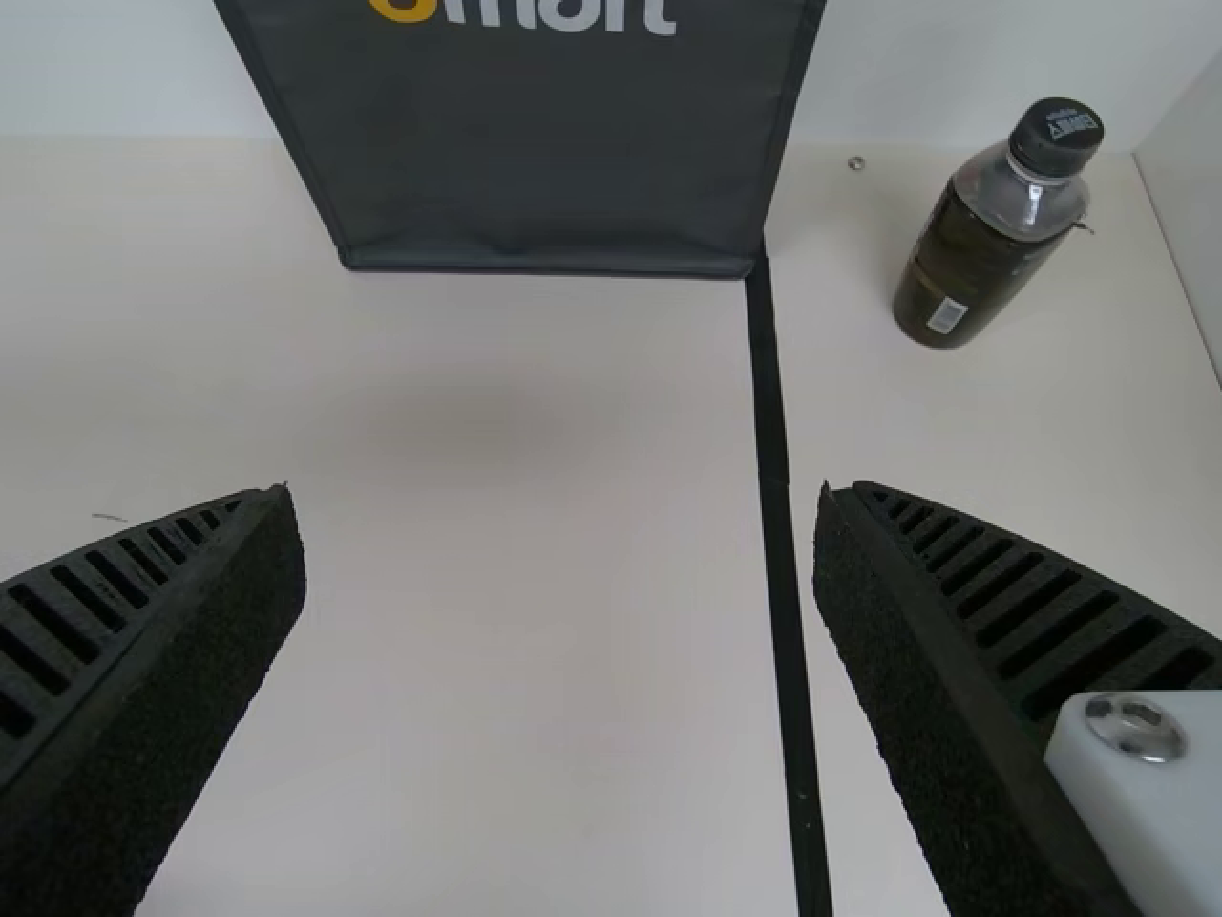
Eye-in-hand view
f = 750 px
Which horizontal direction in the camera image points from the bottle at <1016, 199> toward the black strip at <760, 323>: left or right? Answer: left
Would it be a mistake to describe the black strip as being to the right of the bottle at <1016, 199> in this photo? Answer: yes
